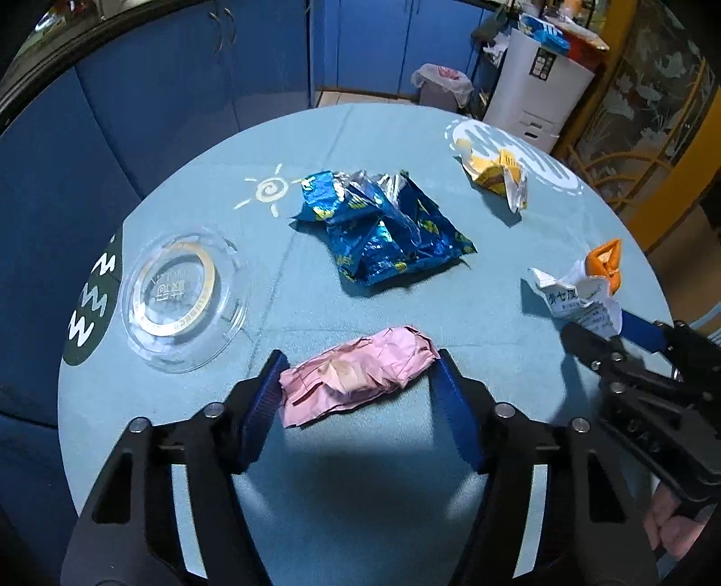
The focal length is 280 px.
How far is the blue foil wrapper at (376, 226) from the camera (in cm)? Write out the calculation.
Actual size ≈ 5.6 cm
Edges: (337, 264), (418, 187)
Apparent size = √((418 − 337)² + (264 − 187)²) = 112 px
Distance from the camera = focal length × actual size ÷ apparent size = 280 × 5.6 ÷ 112 = 14.0 cm
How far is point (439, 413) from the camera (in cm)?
11.7
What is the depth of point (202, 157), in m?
0.190
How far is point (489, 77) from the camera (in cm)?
100.8
